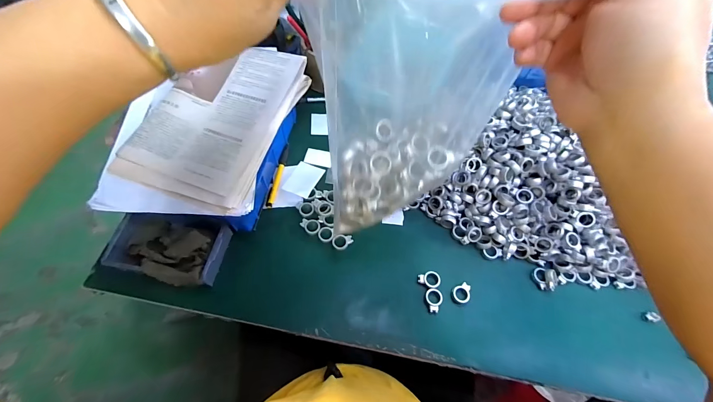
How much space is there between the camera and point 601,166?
0.586ft

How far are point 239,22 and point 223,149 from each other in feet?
1.066

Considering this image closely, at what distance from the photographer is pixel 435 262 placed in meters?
0.489

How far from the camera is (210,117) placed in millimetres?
478

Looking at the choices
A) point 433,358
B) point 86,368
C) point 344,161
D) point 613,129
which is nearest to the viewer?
point 613,129

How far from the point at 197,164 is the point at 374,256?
303 millimetres

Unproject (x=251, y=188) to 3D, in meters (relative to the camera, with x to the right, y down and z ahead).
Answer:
(-0.149, -0.018, 0.425)

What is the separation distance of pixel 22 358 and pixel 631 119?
186.2 centimetres

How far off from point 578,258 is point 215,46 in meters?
0.560

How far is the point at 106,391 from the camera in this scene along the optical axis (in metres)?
0.980

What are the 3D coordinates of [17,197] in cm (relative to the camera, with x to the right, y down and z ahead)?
(-17.8, -0.2, 15.7)

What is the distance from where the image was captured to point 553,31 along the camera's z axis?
186 mm

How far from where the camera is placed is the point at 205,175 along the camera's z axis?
16.85 inches

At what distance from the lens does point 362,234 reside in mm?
505

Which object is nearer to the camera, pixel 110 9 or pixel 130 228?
pixel 110 9

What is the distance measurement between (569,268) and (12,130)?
2.044 ft

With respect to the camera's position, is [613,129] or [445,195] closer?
[613,129]

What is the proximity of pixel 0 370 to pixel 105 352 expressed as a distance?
391 millimetres

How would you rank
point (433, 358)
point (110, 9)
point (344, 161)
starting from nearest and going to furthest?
point (110, 9)
point (344, 161)
point (433, 358)

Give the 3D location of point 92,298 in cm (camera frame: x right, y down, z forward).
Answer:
(-94.5, 35.0, 107.2)

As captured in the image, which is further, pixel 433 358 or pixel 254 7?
pixel 433 358

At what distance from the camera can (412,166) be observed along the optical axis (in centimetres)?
34.5

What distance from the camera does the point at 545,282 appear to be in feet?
1.555
